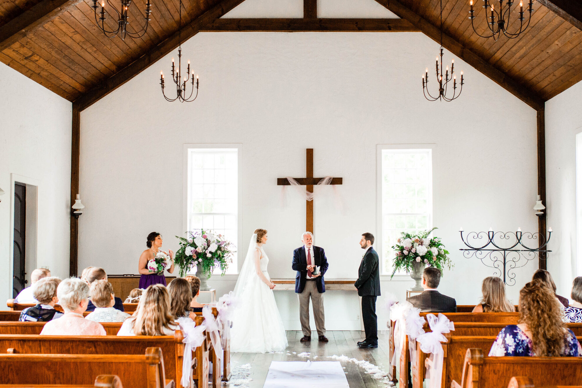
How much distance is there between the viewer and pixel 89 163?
906 cm

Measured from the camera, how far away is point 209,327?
4.55 metres

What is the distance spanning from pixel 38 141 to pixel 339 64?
4479mm

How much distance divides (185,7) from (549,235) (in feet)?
20.5

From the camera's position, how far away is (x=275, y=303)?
7818 mm

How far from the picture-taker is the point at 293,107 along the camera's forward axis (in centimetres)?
895

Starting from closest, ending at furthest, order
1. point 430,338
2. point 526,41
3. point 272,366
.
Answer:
point 430,338
point 272,366
point 526,41

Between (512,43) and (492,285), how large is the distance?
4.46 m

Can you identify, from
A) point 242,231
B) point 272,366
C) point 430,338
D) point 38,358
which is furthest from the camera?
point 242,231

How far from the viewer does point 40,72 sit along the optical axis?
774 centimetres

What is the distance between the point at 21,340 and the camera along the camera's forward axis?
142 inches

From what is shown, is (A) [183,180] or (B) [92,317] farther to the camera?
(A) [183,180]

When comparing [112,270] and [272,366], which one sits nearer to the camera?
[272,366]

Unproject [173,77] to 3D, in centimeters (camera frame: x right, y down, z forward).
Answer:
(-153, -151, 761)

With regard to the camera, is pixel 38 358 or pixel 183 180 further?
pixel 183 180

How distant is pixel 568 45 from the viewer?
275 inches

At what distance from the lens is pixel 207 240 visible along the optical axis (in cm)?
811

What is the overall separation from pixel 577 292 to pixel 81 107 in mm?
7461

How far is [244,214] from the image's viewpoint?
8.89 metres

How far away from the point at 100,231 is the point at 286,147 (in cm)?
313

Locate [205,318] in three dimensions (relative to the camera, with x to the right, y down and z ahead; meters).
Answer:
(-0.68, 0.99, 4.59)

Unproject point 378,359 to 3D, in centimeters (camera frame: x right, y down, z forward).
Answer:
(98, 187, 645)

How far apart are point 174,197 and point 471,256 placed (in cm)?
462
